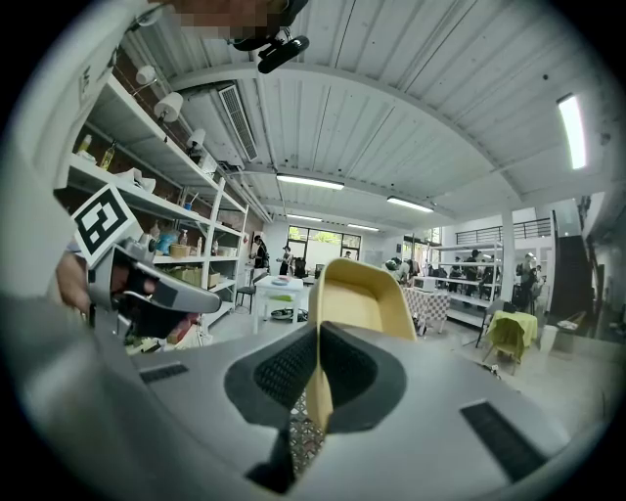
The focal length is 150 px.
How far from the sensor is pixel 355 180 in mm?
2886

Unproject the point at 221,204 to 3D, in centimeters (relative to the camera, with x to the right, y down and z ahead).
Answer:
(-163.3, -74.7, 221.2)

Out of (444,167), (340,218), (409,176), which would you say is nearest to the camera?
(444,167)

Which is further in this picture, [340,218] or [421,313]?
[340,218]

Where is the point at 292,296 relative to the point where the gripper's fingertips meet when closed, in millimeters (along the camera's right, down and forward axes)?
(-326, 605, 1842)

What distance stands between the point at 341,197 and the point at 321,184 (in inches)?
57.13

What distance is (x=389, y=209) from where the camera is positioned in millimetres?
4037

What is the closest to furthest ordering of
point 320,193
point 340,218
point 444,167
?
point 444,167
point 320,193
point 340,218

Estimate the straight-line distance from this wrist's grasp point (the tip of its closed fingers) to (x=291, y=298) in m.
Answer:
1.928

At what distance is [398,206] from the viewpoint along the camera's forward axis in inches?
145.51

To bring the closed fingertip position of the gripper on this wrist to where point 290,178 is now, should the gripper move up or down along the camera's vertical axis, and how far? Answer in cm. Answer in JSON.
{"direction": "up", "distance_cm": 125.5}

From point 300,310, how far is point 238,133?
118.82 inches

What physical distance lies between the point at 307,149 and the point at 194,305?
2.644 m

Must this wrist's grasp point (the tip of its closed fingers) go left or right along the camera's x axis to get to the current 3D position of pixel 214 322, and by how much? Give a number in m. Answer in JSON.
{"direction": "left", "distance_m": 1.563}

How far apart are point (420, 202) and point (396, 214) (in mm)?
1215

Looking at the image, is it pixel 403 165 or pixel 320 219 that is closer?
pixel 403 165

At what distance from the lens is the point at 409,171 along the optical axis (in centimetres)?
223.9

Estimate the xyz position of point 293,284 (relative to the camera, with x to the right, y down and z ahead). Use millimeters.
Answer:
(-325, 492, 2004)

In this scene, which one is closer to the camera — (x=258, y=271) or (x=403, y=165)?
(x=403, y=165)

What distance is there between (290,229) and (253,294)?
10.586ft

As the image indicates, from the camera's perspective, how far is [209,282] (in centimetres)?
159.1

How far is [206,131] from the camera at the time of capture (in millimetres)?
1342

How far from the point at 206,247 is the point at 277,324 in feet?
5.338

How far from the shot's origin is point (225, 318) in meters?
2.065

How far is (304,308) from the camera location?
3.207 m

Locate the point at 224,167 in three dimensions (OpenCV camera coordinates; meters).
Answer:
(-1.739, -1.518, 2.301)

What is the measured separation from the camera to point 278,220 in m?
5.257
